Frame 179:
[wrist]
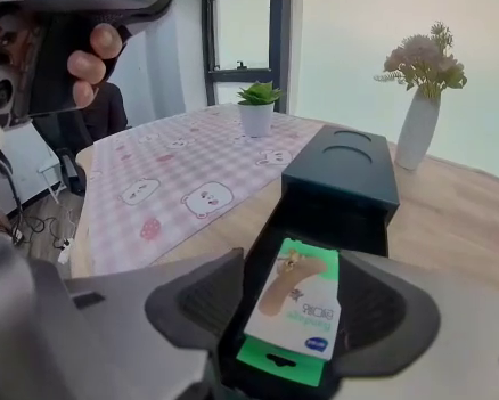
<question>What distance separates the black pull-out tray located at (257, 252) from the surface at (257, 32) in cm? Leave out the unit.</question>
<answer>144.7</answer>
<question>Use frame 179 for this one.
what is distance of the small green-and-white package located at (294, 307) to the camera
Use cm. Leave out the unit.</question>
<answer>14.0</answer>
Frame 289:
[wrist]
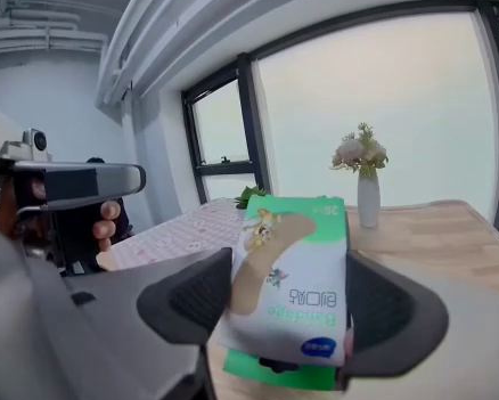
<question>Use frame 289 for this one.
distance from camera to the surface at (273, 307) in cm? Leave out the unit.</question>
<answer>9.1</answer>
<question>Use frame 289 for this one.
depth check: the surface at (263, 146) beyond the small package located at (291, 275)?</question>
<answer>Yes</answer>
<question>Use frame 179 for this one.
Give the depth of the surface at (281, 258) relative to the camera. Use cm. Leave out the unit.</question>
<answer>17.8</answer>
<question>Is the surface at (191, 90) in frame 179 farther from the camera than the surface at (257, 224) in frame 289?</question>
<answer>Yes</answer>
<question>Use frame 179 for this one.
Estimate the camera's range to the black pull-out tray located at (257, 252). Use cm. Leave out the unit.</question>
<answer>17.4</answer>
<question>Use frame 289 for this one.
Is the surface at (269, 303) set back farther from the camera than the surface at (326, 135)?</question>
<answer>No</answer>
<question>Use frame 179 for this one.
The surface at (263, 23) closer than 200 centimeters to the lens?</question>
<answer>Yes</answer>
